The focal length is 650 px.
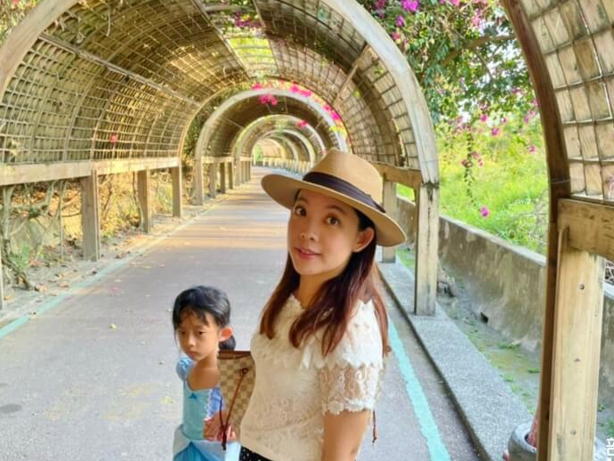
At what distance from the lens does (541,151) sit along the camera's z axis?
47.7 ft

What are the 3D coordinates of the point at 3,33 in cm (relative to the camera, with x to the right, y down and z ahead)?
(-385, -250, 854)

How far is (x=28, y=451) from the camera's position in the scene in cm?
386

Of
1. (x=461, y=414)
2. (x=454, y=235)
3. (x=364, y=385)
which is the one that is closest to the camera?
(x=364, y=385)

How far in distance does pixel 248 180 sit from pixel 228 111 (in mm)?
18024

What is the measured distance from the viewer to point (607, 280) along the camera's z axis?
6.40 meters

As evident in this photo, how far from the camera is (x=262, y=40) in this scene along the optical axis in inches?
513

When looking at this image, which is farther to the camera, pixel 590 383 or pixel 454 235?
pixel 454 235

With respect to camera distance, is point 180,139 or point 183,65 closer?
point 183,65

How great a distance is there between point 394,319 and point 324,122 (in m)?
16.7

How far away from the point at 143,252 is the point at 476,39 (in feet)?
22.0

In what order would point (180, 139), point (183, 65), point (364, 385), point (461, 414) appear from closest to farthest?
point (364, 385), point (461, 414), point (183, 65), point (180, 139)

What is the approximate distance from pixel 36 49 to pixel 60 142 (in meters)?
2.14

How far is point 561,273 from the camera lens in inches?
118

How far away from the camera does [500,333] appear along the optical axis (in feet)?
22.5

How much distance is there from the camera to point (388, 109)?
858 centimetres

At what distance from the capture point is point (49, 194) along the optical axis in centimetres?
918

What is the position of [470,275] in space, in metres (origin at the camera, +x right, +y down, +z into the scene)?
(2.16, 0.59, 8.48)

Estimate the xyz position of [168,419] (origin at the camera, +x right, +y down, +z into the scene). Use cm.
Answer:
(-92, 126, 433)

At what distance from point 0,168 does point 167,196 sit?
38.8 ft

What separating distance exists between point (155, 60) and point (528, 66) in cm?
914

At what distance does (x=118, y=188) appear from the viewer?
14429mm
